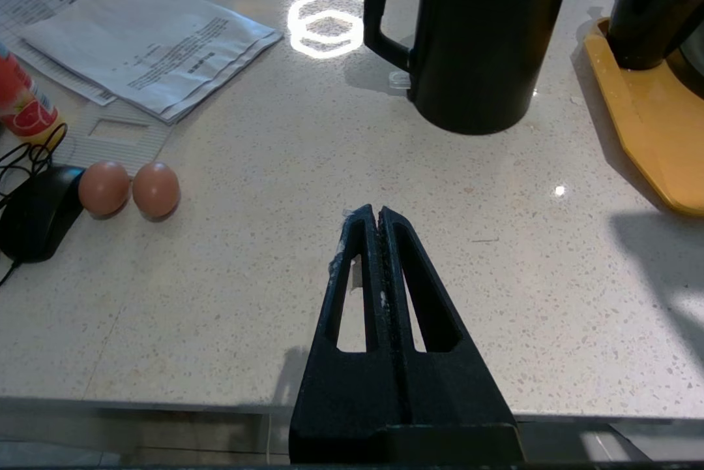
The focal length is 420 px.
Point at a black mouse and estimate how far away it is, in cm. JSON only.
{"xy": [42, 211], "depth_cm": 41.4}
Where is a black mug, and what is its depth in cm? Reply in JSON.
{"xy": [470, 62], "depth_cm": 39.7}
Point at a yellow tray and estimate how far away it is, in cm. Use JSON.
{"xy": [685, 141], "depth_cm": 43.2}
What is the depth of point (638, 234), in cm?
38.5
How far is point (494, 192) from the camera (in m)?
0.421
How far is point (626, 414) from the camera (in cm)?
30.7
